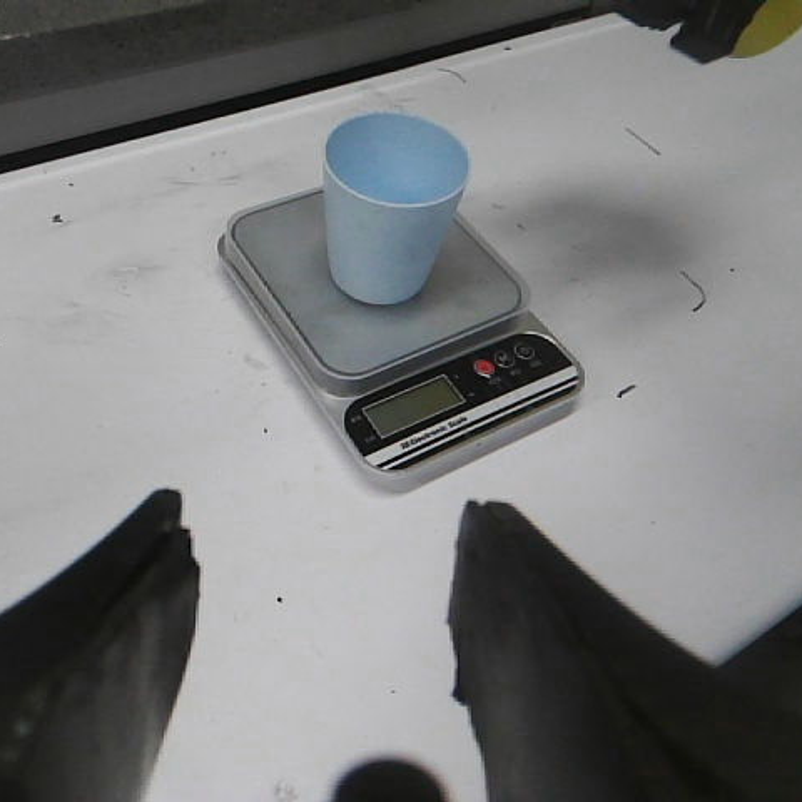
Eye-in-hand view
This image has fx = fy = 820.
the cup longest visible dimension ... 100 mm
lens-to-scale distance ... 447 mm
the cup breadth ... 66 mm
